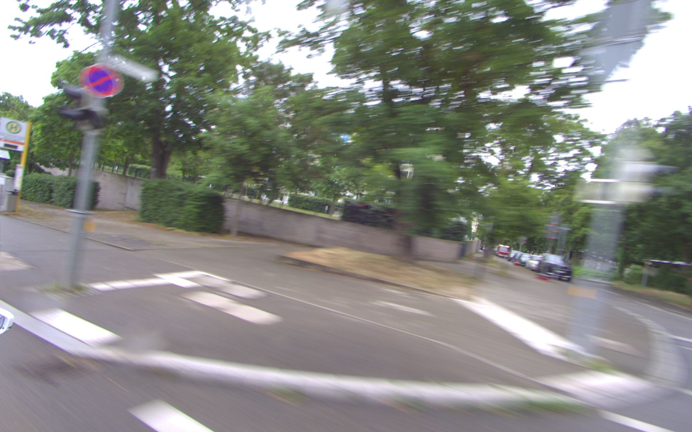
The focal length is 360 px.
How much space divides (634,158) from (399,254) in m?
6.26

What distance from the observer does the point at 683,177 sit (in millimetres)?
21234

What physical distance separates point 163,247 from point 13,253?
3.53m

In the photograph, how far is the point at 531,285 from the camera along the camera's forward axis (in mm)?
13501

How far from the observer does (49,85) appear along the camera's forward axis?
17.6 meters

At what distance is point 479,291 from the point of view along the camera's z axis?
29.8ft

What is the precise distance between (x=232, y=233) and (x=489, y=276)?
1105cm

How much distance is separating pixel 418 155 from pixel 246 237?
9.96m

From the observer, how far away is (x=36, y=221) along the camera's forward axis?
11693 mm

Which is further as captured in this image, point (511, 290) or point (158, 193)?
point (158, 193)

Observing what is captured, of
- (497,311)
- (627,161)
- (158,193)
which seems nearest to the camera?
(627,161)

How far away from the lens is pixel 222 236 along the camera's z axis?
14147 mm

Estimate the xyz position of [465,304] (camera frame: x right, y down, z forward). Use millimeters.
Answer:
(2466, 1594, 7458)

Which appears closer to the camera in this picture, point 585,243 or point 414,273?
point 414,273

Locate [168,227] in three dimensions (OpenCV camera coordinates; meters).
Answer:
(-7.48, 0.06, 14.88)

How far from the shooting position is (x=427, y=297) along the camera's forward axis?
7.65 metres

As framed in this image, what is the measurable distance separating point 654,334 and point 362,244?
9.13 m

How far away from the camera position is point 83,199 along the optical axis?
19.9 meters

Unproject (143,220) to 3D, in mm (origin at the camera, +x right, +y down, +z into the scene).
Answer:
(-8971, -239, 15679)

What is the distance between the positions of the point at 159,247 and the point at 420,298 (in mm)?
7206

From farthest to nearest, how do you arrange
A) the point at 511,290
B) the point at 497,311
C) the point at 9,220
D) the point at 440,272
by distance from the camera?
the point at 9,220 > the point at 440,272 > the point at 511,290 > the point at 497,311

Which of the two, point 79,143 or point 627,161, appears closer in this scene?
point 627,161

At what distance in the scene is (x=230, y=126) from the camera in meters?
12.4
